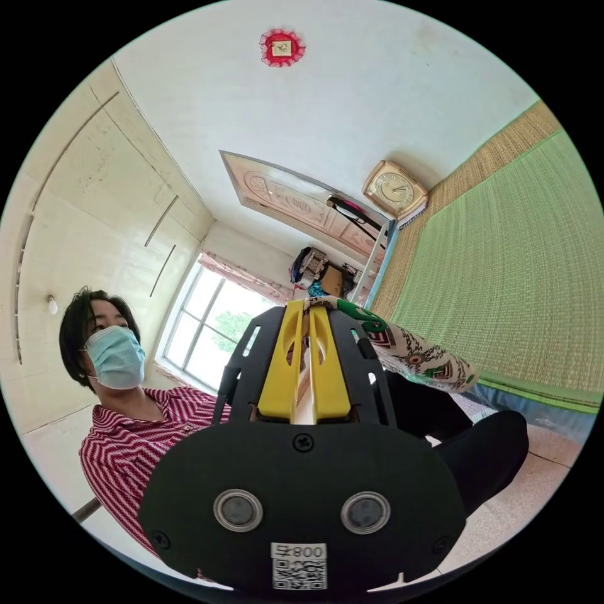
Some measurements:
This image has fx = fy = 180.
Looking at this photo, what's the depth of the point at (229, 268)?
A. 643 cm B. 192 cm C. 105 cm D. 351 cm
D
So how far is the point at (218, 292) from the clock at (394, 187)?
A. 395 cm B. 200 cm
A
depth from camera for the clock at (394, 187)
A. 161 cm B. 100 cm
B
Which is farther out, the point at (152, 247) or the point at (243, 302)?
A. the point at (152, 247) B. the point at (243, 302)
B
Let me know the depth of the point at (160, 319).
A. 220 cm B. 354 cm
B
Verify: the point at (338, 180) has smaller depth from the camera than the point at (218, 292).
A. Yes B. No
A
